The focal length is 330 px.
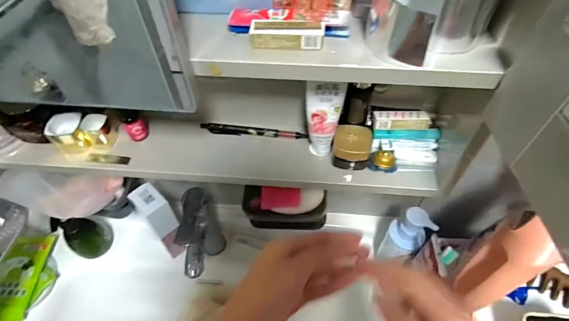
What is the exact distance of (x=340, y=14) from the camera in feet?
0.951

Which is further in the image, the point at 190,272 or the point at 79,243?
the point at 79,243

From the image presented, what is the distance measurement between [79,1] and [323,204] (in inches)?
26.53

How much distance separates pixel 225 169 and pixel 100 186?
0.195m

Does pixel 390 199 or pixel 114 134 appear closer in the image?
pixel 114 134

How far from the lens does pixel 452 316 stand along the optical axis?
214 mm

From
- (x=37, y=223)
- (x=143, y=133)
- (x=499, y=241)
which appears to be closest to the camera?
(x=499, y=241)

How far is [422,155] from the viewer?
0.395 metres

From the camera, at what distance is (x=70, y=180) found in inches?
19.58

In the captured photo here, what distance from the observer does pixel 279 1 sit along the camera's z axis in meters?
0.308

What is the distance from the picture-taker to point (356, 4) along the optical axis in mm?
296

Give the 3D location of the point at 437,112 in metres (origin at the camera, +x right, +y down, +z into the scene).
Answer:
(0.189, -0.059, 0.405)

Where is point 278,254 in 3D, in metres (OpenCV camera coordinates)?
(-0.005, 0.074, 0.260)

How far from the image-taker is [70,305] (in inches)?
24.25

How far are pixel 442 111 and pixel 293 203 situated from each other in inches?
9.55

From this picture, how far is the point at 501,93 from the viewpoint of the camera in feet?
0.862

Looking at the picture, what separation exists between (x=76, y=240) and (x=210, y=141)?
0.367 metres

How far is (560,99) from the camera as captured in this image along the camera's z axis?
0.674 ft

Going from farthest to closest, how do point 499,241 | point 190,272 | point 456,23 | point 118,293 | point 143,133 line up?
point 118,293 > point 190,272 > point 143,133 > point 499,241 > point 456,23

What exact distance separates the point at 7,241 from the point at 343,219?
55.9cm

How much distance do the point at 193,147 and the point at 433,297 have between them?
359mm

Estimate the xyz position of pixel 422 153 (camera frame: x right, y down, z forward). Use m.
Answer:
(0.167, -0.009, 0.396)

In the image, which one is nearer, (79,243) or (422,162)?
(422,162)
